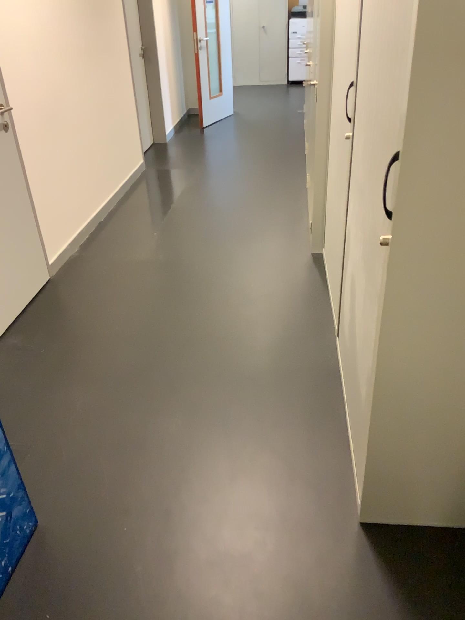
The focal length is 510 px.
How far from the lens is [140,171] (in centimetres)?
497

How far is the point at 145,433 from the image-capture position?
202 cm

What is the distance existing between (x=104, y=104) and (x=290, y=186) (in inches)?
66.9

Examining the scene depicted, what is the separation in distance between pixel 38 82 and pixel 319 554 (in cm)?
285

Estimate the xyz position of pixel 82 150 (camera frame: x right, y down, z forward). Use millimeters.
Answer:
(-1058, -1087, 3646)

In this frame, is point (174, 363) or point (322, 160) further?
point (322, 160)

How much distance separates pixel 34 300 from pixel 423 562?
93.5 inches

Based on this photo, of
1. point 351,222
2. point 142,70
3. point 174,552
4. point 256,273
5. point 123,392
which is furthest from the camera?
point 142,70

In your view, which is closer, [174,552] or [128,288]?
[174,552]

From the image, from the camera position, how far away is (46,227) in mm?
3086

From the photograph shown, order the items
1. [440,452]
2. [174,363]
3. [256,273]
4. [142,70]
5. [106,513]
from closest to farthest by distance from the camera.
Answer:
[440,452]
[106,513]
[174,363]
[256,273]
[142,70]

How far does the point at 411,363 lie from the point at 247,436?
33.9 inches

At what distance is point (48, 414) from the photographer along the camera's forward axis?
2.13 metres

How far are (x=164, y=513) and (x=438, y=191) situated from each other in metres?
1.29

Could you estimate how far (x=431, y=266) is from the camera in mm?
1168

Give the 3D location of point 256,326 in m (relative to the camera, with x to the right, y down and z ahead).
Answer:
(0.13, 0.12, 2.62)

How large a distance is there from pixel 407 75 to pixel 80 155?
9.94 feet

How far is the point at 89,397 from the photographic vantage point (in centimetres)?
221

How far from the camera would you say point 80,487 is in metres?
1.80

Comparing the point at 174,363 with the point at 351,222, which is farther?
the point at 174,363

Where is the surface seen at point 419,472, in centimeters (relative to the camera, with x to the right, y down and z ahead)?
(56, 50, 152)

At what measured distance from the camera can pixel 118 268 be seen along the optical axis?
3283 millimetres

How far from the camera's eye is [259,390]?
7.25 feet
